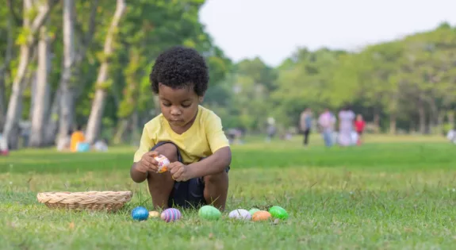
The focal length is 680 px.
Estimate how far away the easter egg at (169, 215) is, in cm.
474.6
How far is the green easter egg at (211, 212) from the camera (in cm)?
485.2
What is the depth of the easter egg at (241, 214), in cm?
495.7
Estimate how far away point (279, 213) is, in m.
5.12
